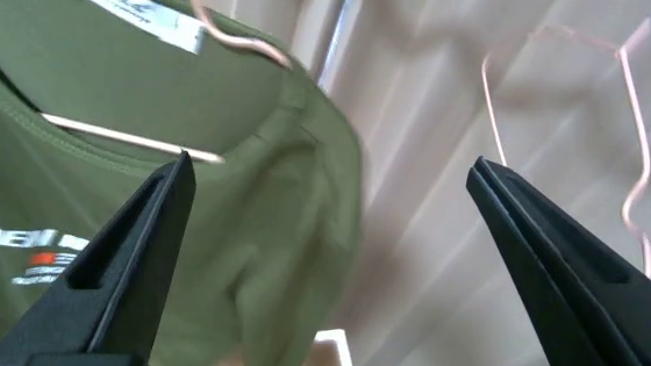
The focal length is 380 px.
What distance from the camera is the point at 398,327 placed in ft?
3.240

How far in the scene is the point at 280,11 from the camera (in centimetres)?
61.2

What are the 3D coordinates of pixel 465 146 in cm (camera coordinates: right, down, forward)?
(23.0, -5.9, 63.3)

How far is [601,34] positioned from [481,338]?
0.659m

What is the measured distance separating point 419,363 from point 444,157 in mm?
658

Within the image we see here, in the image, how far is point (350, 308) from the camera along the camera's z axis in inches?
41.27

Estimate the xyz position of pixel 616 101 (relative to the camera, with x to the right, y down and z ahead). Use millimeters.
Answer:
(381, -107, 508)

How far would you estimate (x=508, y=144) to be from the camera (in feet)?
1.968

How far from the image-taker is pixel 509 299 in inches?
30.01

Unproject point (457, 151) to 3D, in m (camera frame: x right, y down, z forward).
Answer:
(0.221, -0.052, 0.643)

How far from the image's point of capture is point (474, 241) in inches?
28.59

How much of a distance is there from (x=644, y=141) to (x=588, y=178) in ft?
0.268

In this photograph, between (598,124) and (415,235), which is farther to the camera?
(415,235)

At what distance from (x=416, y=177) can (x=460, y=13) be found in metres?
0.289

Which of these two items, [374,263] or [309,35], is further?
[374,263]

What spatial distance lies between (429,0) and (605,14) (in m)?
0.207

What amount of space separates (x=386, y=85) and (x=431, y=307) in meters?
0.537

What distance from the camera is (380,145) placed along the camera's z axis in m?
0.707

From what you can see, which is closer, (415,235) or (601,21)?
(601,21)

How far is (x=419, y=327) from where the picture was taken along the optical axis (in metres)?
0.942

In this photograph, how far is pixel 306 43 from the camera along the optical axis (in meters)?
0.641
